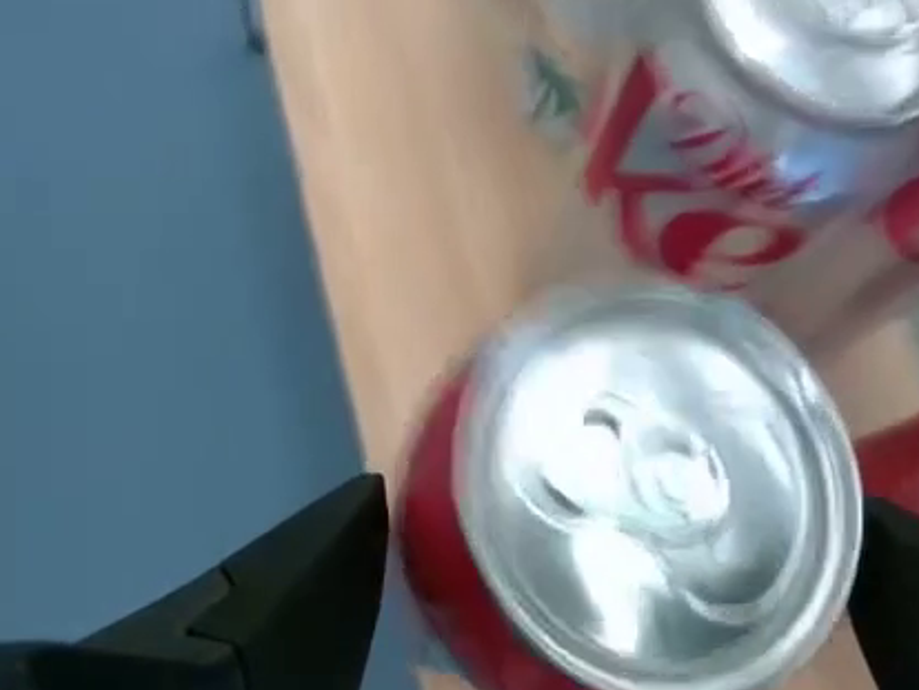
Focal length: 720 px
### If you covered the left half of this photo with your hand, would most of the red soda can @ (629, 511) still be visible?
Yes

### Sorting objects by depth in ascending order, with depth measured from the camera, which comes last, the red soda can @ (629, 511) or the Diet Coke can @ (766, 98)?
The Diet Coke can

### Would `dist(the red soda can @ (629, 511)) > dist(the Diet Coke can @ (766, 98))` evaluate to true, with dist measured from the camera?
No

